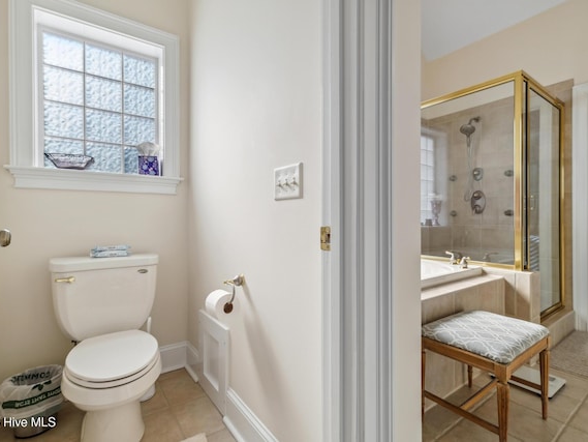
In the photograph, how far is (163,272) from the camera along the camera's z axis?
6.37 feet

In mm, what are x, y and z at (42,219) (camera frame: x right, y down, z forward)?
(-1391, -6, 1583)

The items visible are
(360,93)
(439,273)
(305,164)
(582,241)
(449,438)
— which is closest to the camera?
(360,93)

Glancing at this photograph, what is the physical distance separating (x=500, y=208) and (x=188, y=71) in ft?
8.99

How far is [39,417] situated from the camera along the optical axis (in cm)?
136

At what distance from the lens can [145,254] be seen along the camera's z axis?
6.07ft

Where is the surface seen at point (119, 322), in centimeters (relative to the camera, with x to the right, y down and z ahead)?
(-97, 56, 159)

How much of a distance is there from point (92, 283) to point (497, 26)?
4007mm

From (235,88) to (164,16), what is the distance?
1.06 m

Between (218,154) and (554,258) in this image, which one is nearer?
(218,154)

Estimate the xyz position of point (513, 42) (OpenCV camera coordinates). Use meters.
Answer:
(2.12, -1.72, 2.79)

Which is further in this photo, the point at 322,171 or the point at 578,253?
the point at 578,253

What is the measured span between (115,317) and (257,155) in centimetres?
120

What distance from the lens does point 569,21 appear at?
246cm

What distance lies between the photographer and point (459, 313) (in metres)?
1.72

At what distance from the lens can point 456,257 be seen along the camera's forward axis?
262 cm

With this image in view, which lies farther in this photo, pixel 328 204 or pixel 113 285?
pixel 113 285

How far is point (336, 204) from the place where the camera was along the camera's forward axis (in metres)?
0.79

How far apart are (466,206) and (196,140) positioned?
263 cm

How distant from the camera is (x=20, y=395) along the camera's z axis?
1.34 metres

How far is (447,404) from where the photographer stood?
1352 millimetres

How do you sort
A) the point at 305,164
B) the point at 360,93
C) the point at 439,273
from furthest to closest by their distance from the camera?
the point at 439,273 → the point at 305,164 → the point at 360,93

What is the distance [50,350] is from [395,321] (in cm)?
190
